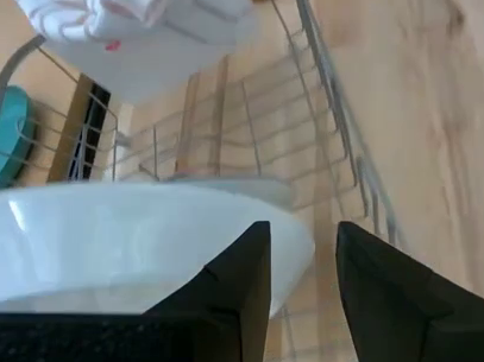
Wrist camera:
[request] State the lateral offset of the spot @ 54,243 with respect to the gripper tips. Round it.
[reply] left by 8 centimetres
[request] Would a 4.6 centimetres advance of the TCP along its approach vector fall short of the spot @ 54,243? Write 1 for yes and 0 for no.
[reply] 0
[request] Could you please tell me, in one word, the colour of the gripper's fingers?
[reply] Black
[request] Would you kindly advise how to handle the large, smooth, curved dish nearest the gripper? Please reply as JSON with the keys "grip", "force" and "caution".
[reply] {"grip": "pinch the rim between both fingers", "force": "gentle but firm", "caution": "lift slowly so it does not slip or knock against the rack"}
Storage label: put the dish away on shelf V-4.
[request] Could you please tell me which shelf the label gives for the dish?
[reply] The label says the dish should go on shelf V-4.
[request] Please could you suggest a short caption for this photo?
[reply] Gripper reaching into a dish rack
